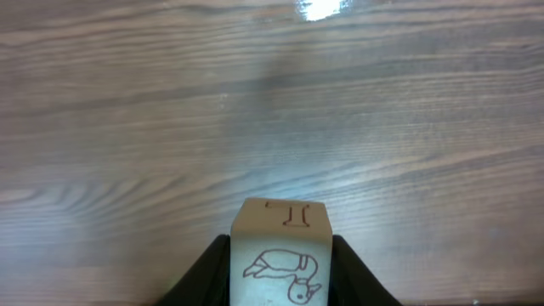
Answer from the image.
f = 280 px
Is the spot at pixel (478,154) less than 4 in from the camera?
No.
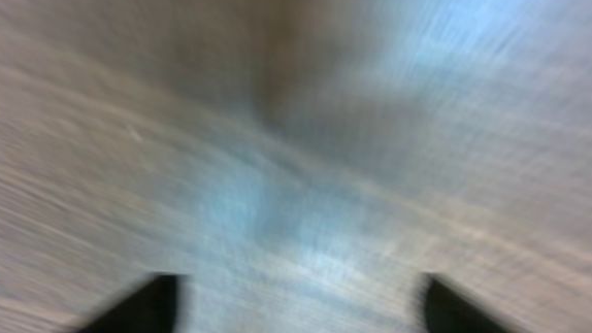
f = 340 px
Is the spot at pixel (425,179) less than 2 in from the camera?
No.
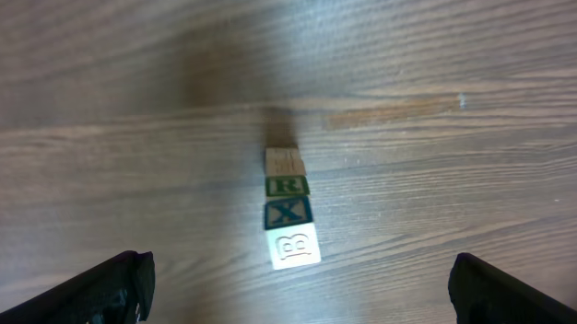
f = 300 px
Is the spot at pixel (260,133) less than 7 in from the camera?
No.
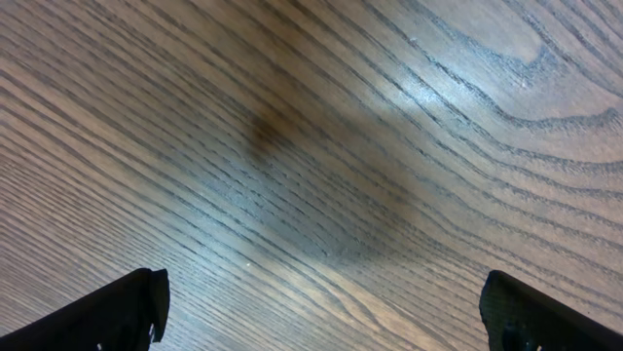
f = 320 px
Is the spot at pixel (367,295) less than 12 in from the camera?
Yes.
